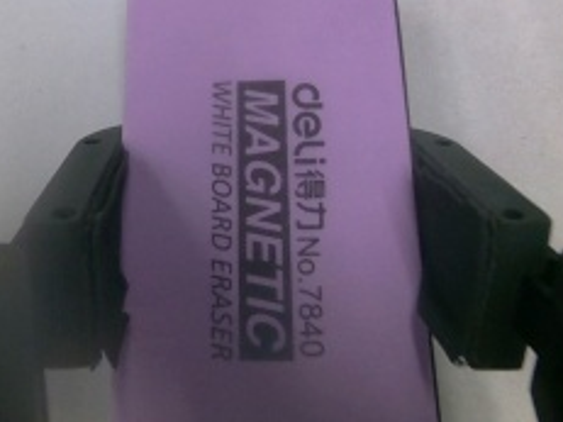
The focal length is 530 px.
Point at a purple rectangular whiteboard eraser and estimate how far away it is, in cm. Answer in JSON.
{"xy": [276, 337], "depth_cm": 7.2}
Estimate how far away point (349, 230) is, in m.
0.075
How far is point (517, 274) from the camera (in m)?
0.067
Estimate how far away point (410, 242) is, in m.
0.074
